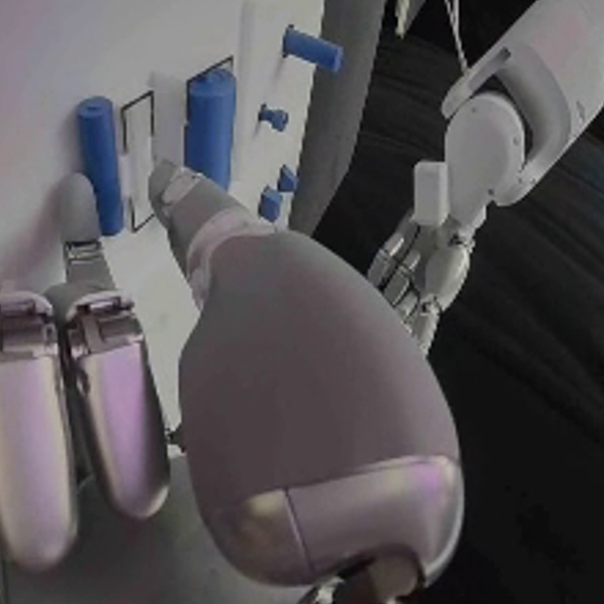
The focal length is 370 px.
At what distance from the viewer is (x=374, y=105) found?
1.641 m

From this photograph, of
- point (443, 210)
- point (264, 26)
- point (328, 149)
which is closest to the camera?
point (264, 26)

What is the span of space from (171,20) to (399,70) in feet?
6.658

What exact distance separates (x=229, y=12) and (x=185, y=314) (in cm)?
18.6

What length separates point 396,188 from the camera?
1356 millimetres

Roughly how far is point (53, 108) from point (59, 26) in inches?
0.99

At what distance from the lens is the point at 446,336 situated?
0.972 meters

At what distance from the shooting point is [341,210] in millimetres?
1279

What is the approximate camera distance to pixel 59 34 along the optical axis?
0.093 metres

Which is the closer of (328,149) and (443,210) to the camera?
(443,210)

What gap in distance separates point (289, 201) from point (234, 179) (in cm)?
19.1

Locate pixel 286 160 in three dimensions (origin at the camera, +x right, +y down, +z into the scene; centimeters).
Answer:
(-1.2, -11.5, 36.9)

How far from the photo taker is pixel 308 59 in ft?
0.817

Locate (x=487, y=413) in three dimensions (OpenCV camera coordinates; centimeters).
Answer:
(46.4, 22.0, 87.9)

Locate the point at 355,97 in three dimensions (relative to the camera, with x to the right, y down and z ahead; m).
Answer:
(0.107, -0.283, 0.623)

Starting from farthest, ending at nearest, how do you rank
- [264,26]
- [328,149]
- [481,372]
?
[481,372] → [328,149] → [264,26]

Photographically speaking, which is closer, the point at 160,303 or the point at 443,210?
the point at 160,303

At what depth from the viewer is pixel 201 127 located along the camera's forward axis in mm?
160

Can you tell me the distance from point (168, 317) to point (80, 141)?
0.154 m

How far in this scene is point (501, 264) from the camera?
1117mm

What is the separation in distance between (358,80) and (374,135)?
0.979m

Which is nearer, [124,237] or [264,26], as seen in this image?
[124,237]

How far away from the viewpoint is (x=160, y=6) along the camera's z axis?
0.133 m
